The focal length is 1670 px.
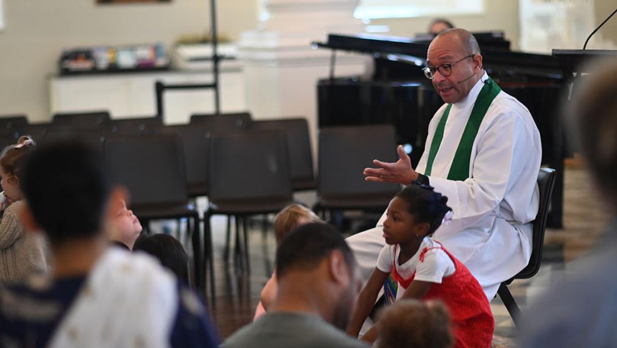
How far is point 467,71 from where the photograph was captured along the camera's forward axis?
6.47m

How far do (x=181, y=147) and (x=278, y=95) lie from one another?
427cm

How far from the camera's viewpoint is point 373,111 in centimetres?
1197

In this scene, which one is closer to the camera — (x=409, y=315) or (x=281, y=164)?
(x=409, y=315)

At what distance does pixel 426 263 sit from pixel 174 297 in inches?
110

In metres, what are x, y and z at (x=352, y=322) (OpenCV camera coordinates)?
(0.15, 0.50, 5.68)

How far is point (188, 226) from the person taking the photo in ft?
35.7

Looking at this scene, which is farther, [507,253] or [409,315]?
[507,253]

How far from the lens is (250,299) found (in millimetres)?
9308

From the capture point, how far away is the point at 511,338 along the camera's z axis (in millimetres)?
7395

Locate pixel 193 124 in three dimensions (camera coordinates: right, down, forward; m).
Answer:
(-0.80, -0.35, 11.60)

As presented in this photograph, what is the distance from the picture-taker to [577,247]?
1102 centimetres

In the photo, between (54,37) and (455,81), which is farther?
(54,37)

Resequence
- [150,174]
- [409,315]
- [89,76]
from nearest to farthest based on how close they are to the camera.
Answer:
[409,315], [150,174], [89,76]

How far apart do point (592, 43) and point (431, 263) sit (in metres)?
14.3

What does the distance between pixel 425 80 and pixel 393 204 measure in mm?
7766

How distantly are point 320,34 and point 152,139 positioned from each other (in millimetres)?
4263

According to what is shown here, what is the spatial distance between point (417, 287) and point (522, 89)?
5.63 meters

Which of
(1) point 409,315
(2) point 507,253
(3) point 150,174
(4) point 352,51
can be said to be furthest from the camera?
(4) point 352,51

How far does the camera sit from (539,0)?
21211 millimetres

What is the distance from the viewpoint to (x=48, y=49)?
21.3 meters

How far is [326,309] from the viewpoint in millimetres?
3154

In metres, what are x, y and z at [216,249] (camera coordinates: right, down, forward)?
(-0.65, 0.54, 11.90)
